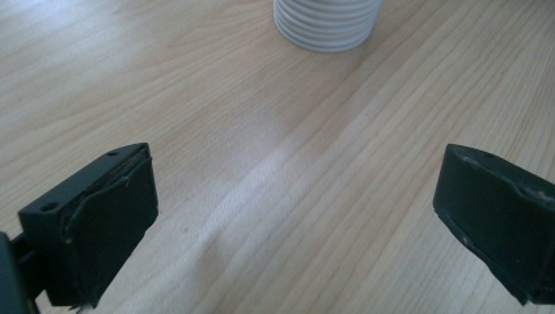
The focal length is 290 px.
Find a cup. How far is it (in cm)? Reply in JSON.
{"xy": [326, 25], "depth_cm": 17.5}
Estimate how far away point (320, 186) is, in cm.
14.9
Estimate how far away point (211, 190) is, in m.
0.146
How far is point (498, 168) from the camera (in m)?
0.071
